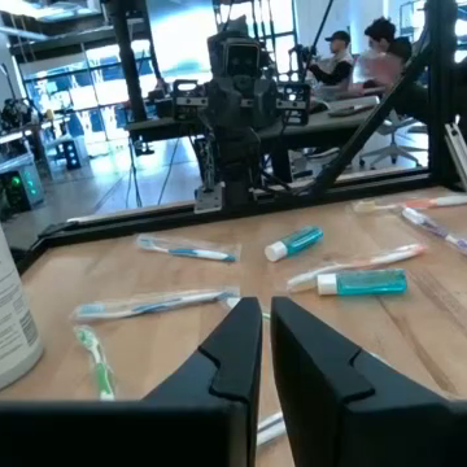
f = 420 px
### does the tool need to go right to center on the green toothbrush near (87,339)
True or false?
false

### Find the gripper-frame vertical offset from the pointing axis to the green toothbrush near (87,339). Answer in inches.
7.6 in down

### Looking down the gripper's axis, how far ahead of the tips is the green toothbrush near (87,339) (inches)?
10.9 in

